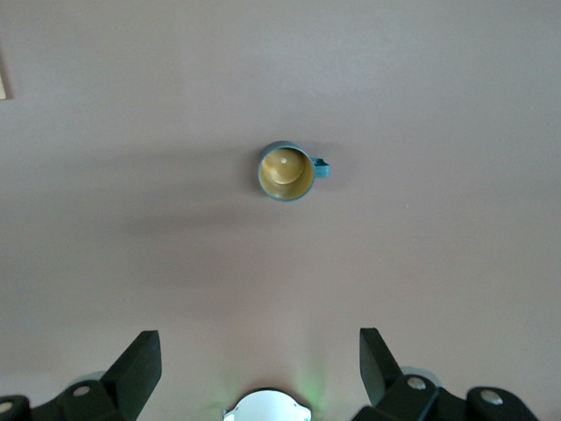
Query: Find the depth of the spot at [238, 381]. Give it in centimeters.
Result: Approx. 70.8 cm.
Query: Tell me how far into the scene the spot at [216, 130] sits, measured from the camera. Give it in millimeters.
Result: Approx. 552 mm.
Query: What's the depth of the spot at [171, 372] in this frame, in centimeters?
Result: Approx. 69.5 cm.
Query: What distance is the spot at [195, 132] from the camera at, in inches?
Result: Approx. 21.7 in.
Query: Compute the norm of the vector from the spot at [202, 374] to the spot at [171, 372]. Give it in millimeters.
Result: Approx. 63 mm.
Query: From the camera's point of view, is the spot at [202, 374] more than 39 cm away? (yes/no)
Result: Yes.
